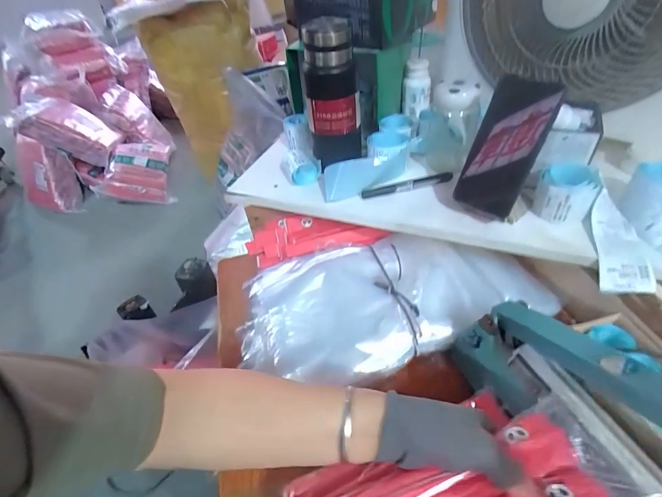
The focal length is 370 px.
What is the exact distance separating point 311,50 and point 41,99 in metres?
1.740

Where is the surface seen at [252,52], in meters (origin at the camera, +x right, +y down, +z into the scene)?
(-0.307, -0.764, 1.442)

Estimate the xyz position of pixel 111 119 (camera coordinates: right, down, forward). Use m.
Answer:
(-1.036, -0.609, 1.750)

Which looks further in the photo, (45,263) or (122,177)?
(45,263)

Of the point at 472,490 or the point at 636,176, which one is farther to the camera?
the point at 636,176

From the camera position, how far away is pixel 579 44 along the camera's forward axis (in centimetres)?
50.8

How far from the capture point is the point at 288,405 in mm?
312

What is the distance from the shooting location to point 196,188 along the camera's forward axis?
5.667 feet

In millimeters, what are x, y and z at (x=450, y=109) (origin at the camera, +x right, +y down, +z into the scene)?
(170, -197, 528)

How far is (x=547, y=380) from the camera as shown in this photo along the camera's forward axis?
38.0cm

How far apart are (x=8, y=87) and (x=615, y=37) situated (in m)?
2.501

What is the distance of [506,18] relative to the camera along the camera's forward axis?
0.548m

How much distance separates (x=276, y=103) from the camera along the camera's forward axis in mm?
1399

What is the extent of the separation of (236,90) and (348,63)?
103.0cm

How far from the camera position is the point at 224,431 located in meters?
0.297

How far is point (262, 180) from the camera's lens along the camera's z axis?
0.628 meters

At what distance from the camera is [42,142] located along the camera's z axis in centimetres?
153.8

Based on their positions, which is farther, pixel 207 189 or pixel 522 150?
pixel 207 189

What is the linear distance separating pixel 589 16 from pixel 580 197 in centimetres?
24.2

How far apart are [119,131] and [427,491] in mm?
1976

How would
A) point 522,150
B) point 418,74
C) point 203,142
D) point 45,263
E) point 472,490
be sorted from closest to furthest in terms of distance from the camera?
1. point 472,490
2. point 522,150
3. point 418,74
4. point 203,142
5. point 45,263

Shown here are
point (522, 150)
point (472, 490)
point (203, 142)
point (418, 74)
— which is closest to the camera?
point (472, 490)

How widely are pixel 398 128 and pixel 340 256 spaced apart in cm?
23.4
